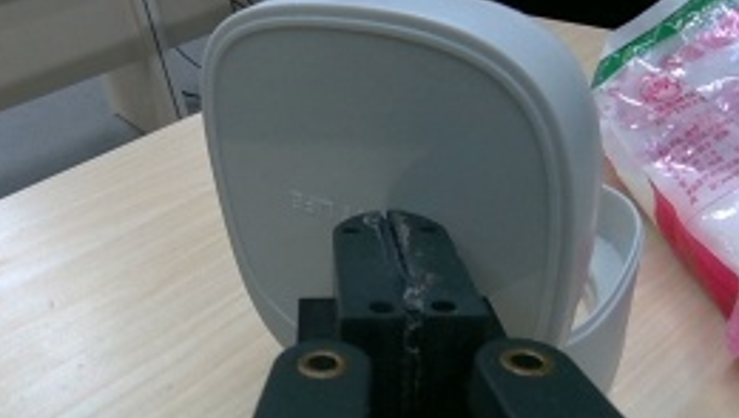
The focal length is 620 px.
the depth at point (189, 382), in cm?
26.6 cm
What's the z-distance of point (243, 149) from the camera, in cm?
12.3 cm
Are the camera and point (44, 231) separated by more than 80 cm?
no
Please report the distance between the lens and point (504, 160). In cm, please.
9.0 cm
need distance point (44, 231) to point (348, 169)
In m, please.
0.336 m
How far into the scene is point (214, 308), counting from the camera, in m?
0.304 m
